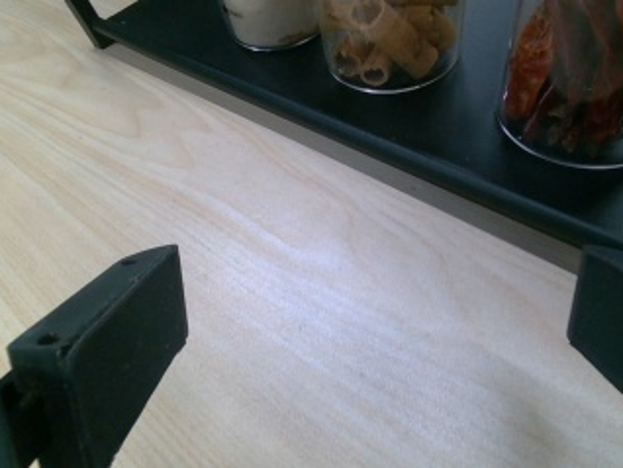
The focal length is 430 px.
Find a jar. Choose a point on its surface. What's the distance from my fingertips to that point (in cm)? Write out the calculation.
Where the fingertips would meet: pixel (371, 267), depth ≈ 11.2 cm
Jar: pixel (388, 38), depth ≈ 17.3 cm
Ahead = object depth - fingertip depth = 17.3 - 11.2 = 6.1 cm
Right of the fingertips ≈ 1.2 cm
Down from the fingertips ≈ -8.9 cm
Total distance = sqrt(ahead^2 + right^2 + down^2) = sqrt(6.1^2 + 1.2^2 + (-8.9)^2) = 10.9 cm
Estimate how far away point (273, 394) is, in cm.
12.8
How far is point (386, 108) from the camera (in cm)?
18.6
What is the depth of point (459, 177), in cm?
15.1
